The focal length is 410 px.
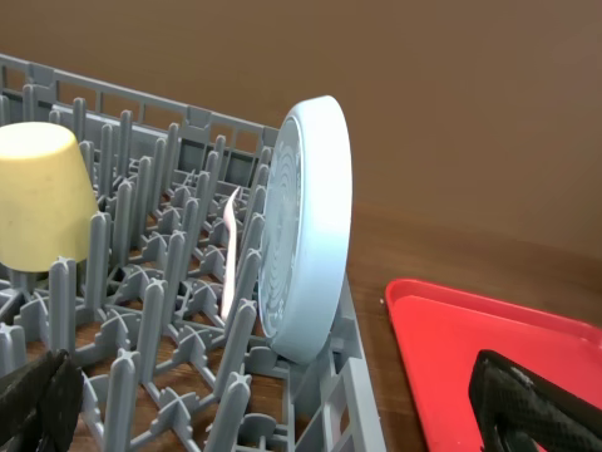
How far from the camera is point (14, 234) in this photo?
0.256 m

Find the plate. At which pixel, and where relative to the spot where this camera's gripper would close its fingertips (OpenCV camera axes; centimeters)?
(304,226), offset (0.8, -3.4, 11.3)

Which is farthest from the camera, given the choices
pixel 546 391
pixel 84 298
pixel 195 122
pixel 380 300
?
pixel 195 122

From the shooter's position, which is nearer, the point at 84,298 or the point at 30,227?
the point at 30,227

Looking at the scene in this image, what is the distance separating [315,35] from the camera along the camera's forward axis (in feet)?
1.745

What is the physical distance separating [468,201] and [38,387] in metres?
0.687

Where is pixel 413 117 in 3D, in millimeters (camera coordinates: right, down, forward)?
(161, -157, 599)

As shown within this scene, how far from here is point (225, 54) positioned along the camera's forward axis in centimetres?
53.5

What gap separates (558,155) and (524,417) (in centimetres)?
68.8

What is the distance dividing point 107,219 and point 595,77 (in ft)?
2.177

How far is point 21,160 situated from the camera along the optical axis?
0.780 ft

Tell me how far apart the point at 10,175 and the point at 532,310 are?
1.727 ft

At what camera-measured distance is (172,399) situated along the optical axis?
0.779 ft

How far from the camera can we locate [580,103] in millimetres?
609

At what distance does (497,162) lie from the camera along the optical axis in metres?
0.647

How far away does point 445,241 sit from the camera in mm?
619

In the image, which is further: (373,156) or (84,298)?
(373,156)

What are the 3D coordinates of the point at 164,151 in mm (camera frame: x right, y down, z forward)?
(-152, -83, 446)
